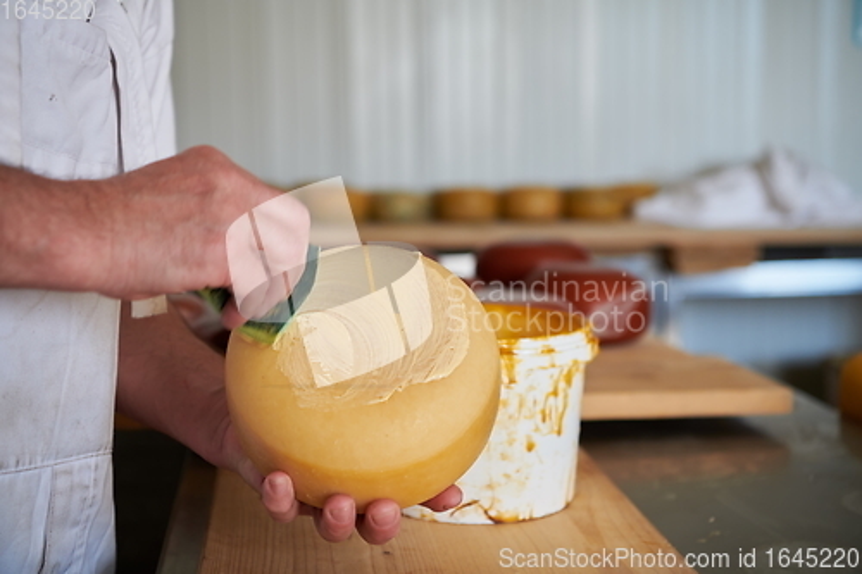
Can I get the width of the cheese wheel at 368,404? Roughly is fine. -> approx. 6 inches
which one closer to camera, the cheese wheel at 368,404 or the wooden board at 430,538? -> the cheese wheel
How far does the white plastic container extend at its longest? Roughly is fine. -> approx. 6 inches
